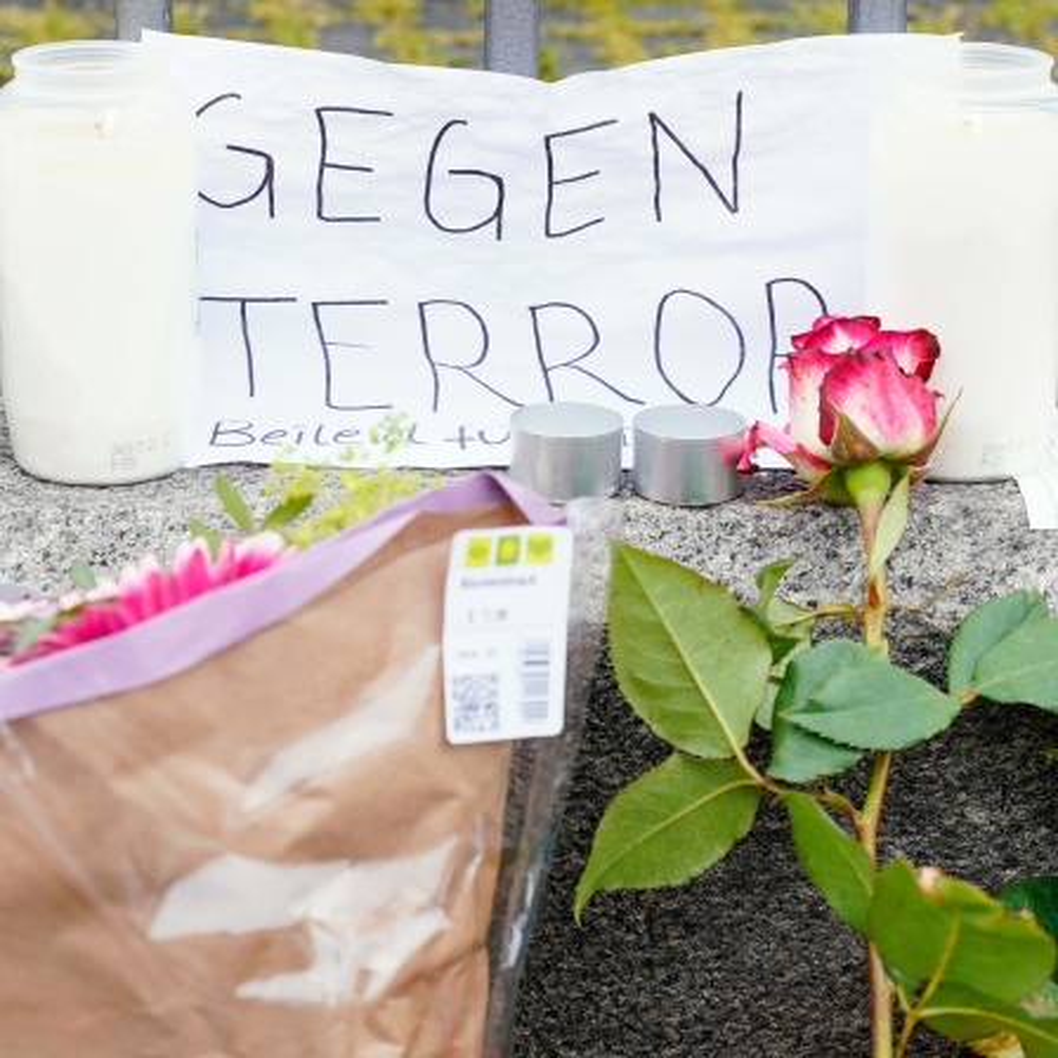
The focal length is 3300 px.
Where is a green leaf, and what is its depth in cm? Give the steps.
Pixel: (686, 652)
Endpoints: (622, 544), (738, 747)
Apparent size = √((738 - 622)² + (747 - 544)²) = 234 px
Physical size ≈ 7.1 cm
Depth = focal length · physical size / apparent size = 3300 · 7.1 / 234 = 100.1 cm
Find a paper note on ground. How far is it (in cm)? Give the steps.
Pixel: (516, 239)
Endpoints: (204, 282), (863, 190)
Apparent size = √((863 - 204)² + (282 - 190)²) = 665 px
Physical size ≈ 24.5 cm
Depth = focal length · physical size / apparent size = 3300 · 24.5 / 665 = 121.6 cm
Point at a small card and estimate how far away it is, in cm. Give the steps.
Pixel: (506, 634)
Endpoints: (497, 740), (516, 527)
Apparent size = √((516 - 497)² + (740 - 527)²) = 214 px
Physical size ≈ 5.9 cm
Depth = focal length · physical size / apparent size = 3300 · 5.9 / 214 = 91.0 cm
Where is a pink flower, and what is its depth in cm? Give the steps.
Pixel: (154, 591)
Endpoints: (10, 660), (282, 539)
Apparent size = √((282 - 10)² + (660 - 539)²) = 298 px
Physical size ≈ 8.0 cm
Depth = focal length · physical size / apparent size = 3300 · 8.0 / 298 = 88.6 cm
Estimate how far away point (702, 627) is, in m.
0.993
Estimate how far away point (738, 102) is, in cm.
121.3
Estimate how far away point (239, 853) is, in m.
0.882
